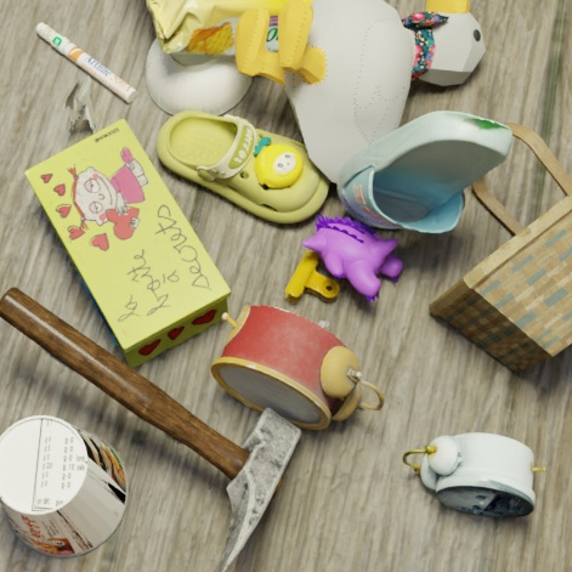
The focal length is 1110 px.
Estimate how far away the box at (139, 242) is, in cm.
111.4
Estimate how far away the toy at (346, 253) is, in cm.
108.2
